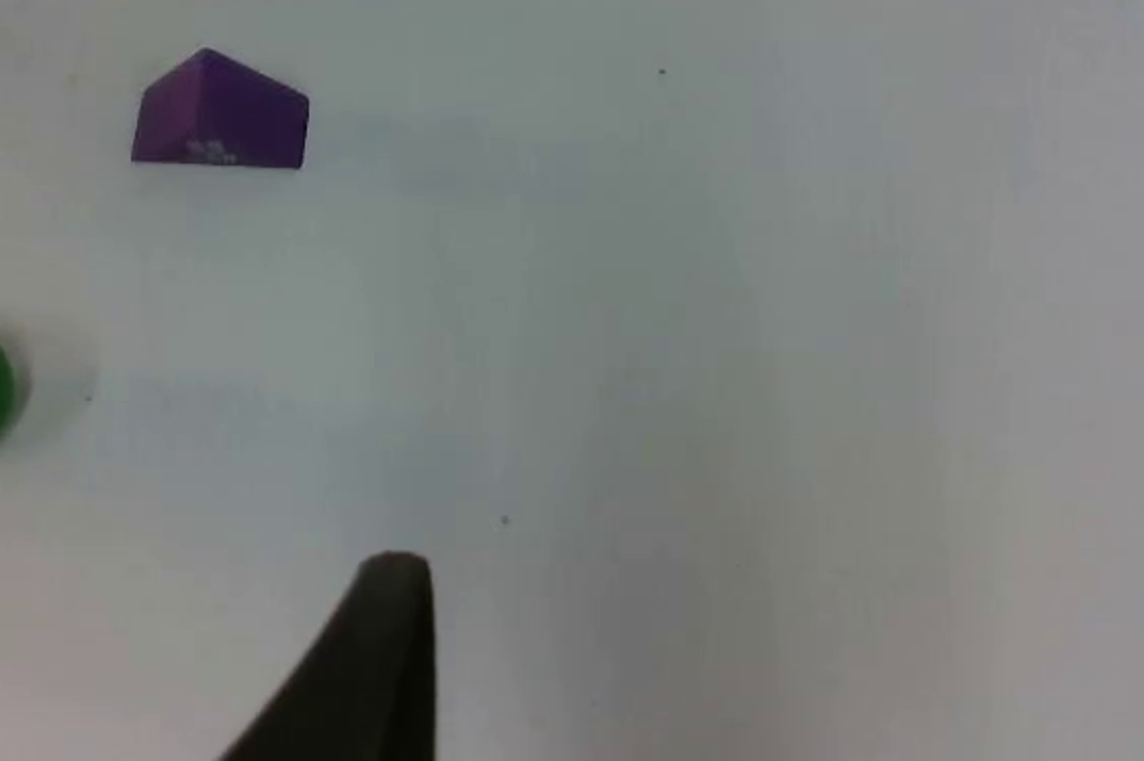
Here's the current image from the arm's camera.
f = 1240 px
Operator: Please report the distance between the lens and the block near x=213, y=111.
Robot: 0.406 metres
Operator: What is the real-world size of the block near x=213, y=111 at its longest?
Robot: 0.057 metres
Operator: What's the minimum gripper opening that fits around the block near x=213, y=111?
Robot: 0.036 metres
